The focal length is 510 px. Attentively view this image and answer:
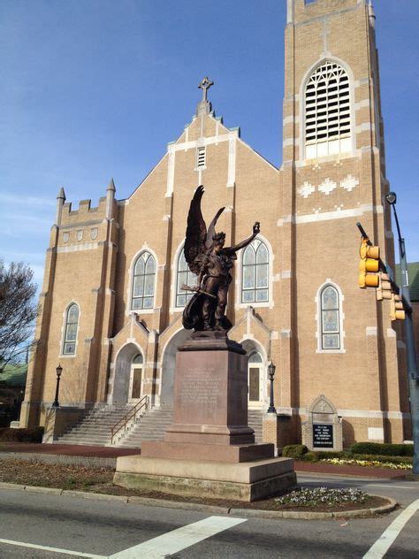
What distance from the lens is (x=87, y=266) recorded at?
31.5 metres

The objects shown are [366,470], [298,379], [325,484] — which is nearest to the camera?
[325,484]

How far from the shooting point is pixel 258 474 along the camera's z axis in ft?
29.7

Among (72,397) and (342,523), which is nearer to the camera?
(342,523)

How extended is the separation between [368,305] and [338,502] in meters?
15.4

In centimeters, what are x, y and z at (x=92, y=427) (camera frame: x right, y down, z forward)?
(-611, 773, 2652)

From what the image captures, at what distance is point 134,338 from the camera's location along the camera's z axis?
28.7m

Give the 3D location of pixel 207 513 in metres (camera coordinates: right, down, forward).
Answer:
(-0.03, 3.68, 7.98)

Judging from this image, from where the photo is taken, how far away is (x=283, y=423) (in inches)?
872

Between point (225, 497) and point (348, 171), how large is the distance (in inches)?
797

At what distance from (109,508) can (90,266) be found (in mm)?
24323

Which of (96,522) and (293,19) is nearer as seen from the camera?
(96,522)

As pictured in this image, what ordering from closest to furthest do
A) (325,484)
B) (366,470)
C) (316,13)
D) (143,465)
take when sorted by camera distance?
(143,465) < (325,484) < (366,470) < (316,13)

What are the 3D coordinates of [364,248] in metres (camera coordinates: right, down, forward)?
(3.25, -0.66, 10.63)

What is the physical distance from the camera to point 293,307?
2470 cm

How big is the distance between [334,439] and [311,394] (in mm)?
2391

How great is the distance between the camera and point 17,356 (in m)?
28.6

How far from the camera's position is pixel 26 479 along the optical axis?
1080cm

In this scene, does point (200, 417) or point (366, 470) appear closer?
point (200, 417)

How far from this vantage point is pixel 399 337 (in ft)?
79.2

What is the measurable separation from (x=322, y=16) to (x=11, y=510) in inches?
1128

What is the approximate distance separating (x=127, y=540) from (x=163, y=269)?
23320 mm

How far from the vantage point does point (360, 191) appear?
24797 millimetres
